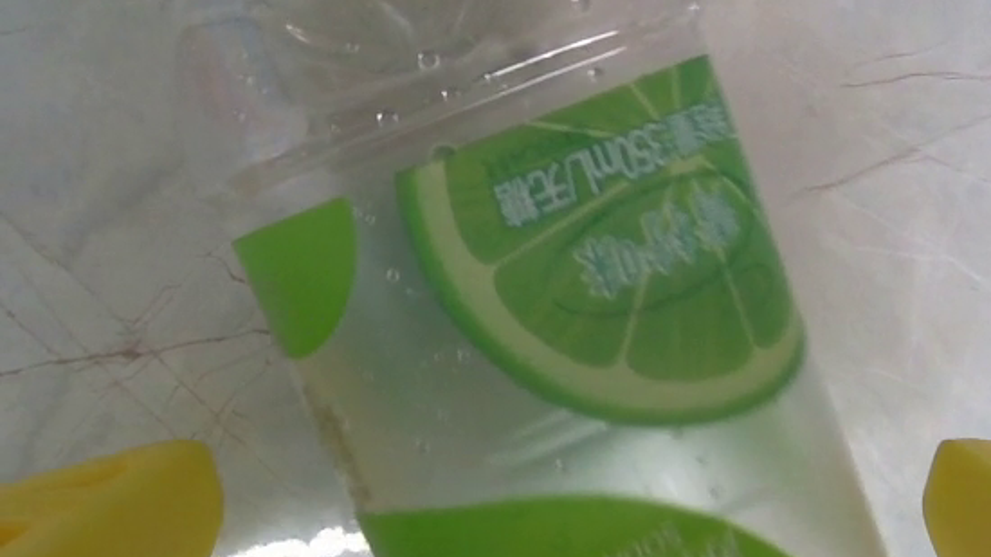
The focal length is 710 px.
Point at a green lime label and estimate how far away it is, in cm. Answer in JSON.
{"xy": [595, 244], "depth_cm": 7.4}
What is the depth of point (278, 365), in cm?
11.2
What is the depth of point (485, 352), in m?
0.072
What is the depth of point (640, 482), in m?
0.075
